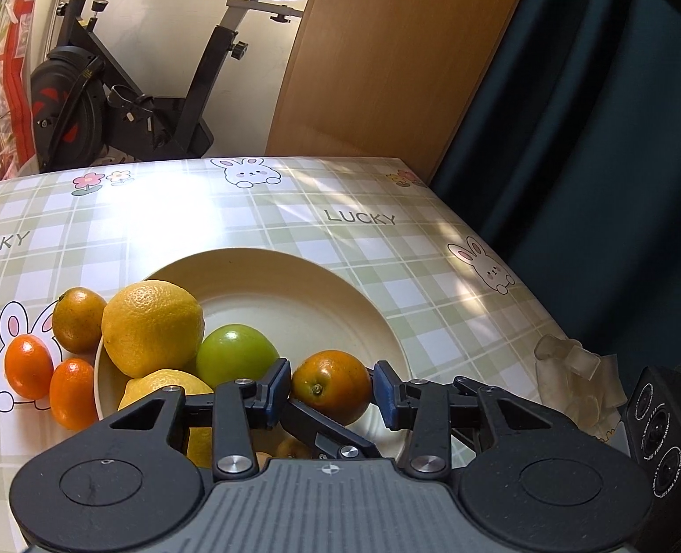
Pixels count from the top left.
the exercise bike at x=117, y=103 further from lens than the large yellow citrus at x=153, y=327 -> yes
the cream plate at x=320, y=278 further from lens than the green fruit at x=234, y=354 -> yes
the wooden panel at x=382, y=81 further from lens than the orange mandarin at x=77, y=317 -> yes
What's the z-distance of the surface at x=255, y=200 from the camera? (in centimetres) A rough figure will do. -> about 33 cm
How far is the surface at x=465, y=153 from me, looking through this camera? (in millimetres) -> about 523 mm
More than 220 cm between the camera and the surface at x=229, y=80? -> no
